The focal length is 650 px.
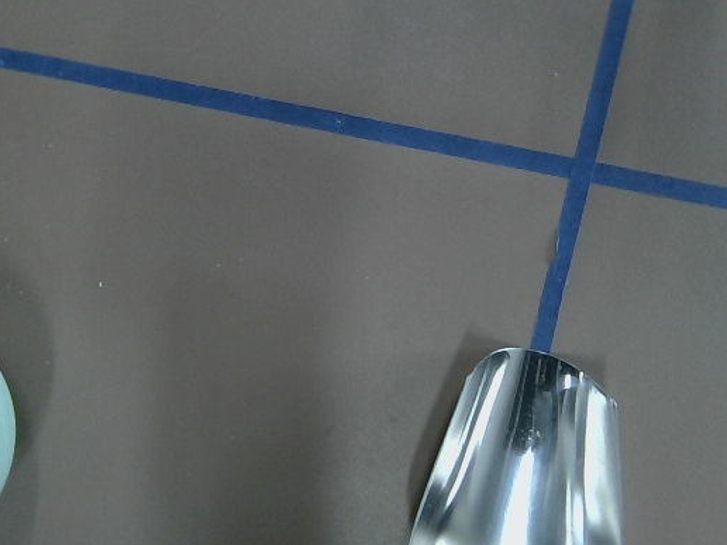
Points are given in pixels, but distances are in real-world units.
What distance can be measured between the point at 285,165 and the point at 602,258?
0.524 ft

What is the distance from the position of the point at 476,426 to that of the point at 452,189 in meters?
0.113

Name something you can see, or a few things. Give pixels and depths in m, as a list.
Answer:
- metal scoop (520,490): 0.304 m

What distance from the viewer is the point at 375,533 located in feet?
1.080

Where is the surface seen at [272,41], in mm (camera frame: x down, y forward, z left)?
(-111, 314, 44)

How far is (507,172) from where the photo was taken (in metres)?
0.315

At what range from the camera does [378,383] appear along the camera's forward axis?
1.063 feet

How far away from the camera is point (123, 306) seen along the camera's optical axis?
32.5cm

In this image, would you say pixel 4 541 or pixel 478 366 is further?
pixel 4 541

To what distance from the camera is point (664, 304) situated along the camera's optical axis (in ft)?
1.040

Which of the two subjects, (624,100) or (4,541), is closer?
(624,100)

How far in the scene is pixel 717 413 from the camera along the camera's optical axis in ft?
1.050

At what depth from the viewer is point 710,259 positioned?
0.315 metres

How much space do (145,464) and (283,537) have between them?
8.0 cm

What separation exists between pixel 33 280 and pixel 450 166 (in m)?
0.216

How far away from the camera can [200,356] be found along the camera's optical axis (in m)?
0.326

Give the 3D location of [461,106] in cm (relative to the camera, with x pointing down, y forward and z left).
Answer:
(-7.9, 31.3, -4.7)
